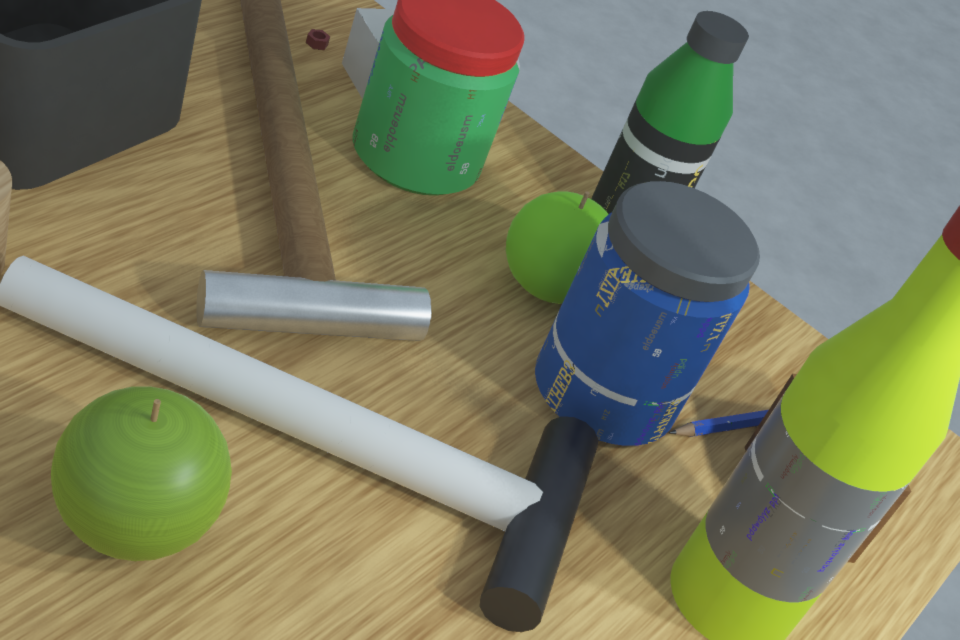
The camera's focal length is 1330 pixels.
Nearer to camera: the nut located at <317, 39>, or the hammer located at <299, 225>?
hammer

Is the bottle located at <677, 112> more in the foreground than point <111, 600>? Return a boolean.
false

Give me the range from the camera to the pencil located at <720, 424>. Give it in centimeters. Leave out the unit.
68.5

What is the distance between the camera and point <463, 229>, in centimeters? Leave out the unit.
75.1

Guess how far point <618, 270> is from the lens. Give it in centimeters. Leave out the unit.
60.2

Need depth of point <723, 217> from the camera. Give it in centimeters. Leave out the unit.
62.6

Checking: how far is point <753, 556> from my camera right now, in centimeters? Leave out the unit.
55.5

